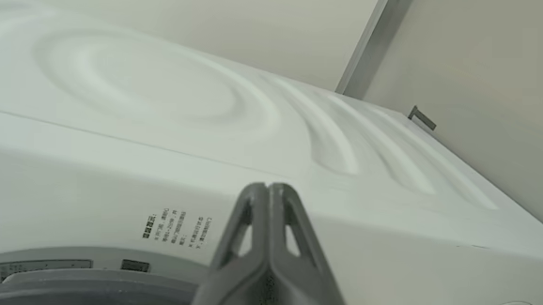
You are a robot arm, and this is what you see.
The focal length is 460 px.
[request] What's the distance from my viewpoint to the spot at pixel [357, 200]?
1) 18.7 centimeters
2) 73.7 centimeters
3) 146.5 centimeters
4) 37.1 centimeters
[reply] 4
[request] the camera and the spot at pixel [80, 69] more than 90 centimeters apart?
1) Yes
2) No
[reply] 2
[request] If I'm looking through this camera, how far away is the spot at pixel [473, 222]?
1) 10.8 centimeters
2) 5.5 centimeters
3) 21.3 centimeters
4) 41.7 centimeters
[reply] 4
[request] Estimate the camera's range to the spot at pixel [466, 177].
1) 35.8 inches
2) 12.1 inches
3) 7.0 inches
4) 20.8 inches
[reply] 4
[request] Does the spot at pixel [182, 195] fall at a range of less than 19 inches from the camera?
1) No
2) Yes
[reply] 2
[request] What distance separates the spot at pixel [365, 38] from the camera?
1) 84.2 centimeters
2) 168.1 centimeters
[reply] 1
